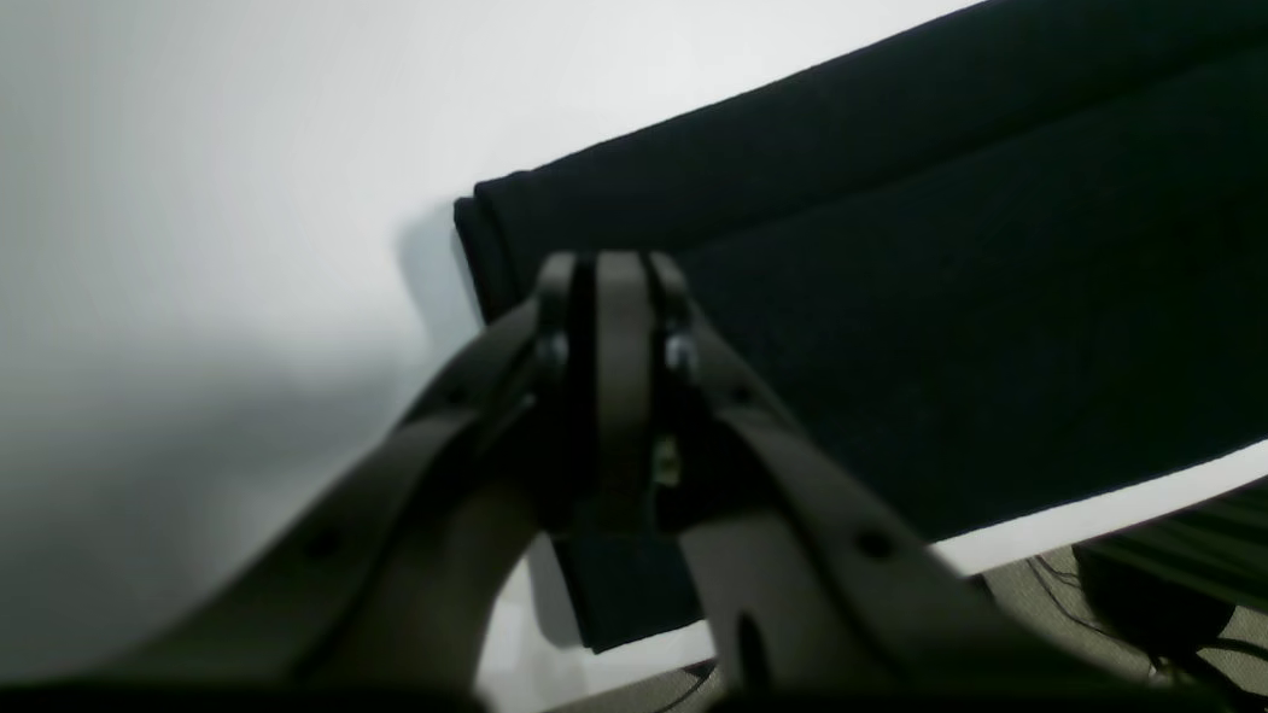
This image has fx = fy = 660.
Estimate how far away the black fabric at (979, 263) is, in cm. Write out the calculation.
Real span ≈ 16.6 cm
Opposite edges: (899, 35), (1063, 502)
Apparent span = √((1063 − 899)² + (502 − 35)²) = 495 px
Distance = focal length × real span / apparent span = 660 × 16.6 / 495 = 22.1 cm
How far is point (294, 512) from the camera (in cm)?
22.9
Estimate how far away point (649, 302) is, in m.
0.106
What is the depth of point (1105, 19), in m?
0.218
